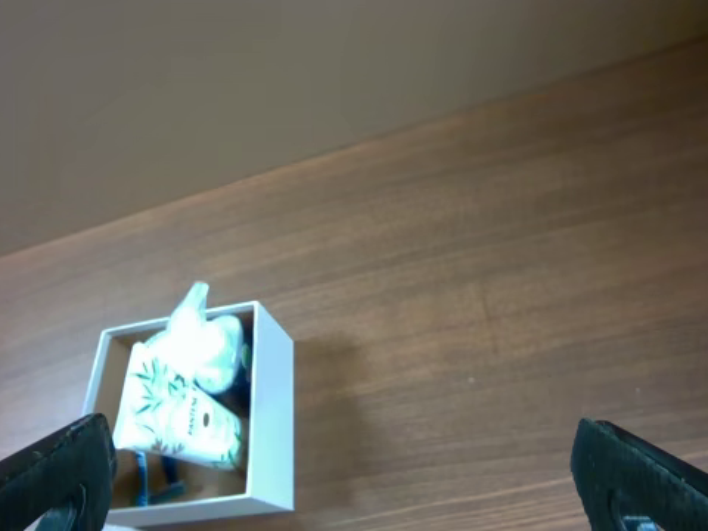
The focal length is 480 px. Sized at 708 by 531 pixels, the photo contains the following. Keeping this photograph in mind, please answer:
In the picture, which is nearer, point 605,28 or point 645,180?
point 645,180

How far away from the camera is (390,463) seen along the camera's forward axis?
46.9cm

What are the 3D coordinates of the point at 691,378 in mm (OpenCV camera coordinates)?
(313, 105, 440)

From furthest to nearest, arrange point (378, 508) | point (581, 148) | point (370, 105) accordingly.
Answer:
1. point (370, 105)
2. point (581, 148)
3. point (378, 508)

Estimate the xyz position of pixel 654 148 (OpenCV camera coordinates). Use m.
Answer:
(0.372, -0.145, 0.587)

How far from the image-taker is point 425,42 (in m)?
0.610

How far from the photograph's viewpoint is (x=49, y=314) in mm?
702

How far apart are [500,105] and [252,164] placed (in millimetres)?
378

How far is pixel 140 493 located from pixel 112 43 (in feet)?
1.653

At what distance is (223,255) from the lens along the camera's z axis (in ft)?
2.214

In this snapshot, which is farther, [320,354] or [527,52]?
[527,52]

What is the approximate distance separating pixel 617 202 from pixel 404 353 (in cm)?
30.7

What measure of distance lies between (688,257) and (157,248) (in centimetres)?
68.4

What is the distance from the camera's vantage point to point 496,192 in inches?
24.07

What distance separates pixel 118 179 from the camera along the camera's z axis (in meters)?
0.713

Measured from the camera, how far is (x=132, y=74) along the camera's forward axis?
1.917ft

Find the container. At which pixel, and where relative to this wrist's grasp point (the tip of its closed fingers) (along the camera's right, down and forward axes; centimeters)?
(275,406), offset (-7.8, 10.4, 37.6)

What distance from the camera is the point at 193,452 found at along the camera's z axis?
1.282 ft
